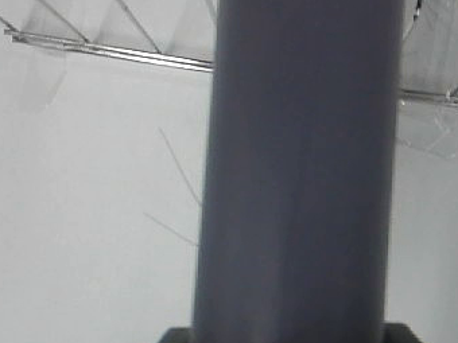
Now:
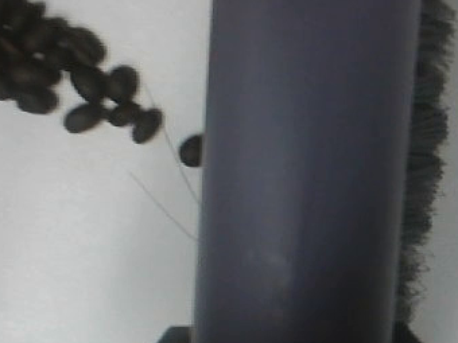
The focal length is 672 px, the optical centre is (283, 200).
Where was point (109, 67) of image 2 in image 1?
out of view
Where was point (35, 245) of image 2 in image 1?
out of view
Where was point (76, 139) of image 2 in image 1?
out of view
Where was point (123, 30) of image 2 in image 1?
out of view
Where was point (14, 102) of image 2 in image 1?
out of view
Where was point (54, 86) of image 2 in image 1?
out of view
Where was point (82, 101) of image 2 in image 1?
out of view
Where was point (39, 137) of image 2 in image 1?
out of view
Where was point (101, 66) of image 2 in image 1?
out of view
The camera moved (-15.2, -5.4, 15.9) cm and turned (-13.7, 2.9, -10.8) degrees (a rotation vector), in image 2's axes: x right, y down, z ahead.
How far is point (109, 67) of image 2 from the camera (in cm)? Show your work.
Match in image 1: out of view, so can't triangulate
Estimated depth ≈ 17.3 cm
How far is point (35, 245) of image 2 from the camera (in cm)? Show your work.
Match in image 1: out of view, so can't triangulate
Estimated depth ≈ 18.5 cm
